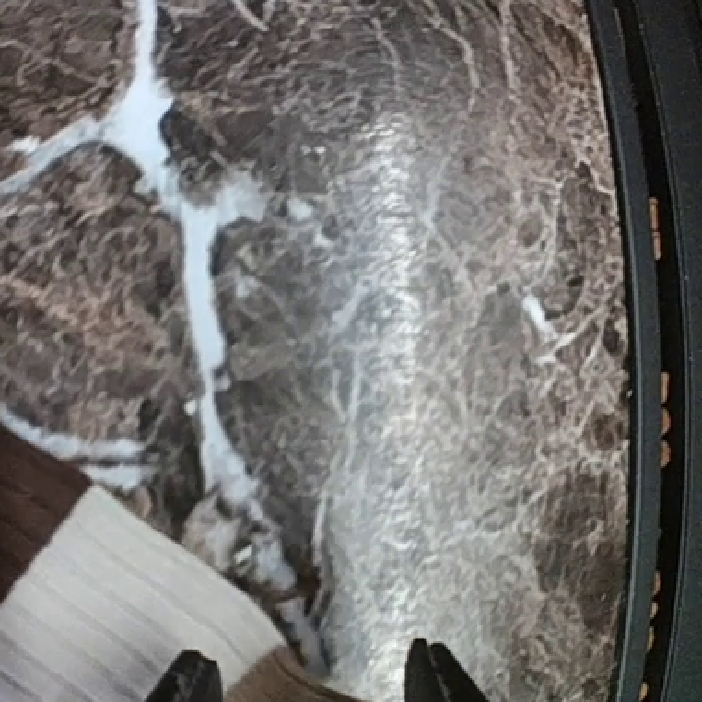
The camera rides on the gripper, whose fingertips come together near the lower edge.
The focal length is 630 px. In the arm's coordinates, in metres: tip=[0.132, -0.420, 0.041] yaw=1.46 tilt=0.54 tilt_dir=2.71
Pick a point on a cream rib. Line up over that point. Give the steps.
Cream rib: at (113, 599)
Spot straight below the gripper: (289, 621)
Offset right in the picture ≈ -0.034 m
Offset up in the picture ≈ 0.007 m
Picture right, in the arm's axes = (cos(yaw), sin(yaw)) = (cos(1.46), sin(1.46)) = (0.111, 0.994)
Picture up, in the arm's axes = (-sin(yaw), cos(yaw)) = (-0.994, 0.111)
Move = offset right · picture right + offset up · picture up = -0.034 · (0.111, 0.994) + 0.007 · (-0.994, 0.111) = (-0.011, -0.033) m
Target = tip + move = (0.132, -0.420) + (-0.011, -0.033) = (0.121, -0.453) m
Length of the move = √((-0.011)² + (-0.033)²) = 0.035 m
Lined up already (within 0.02 m)? 0.035 ≥ 0.02, so no
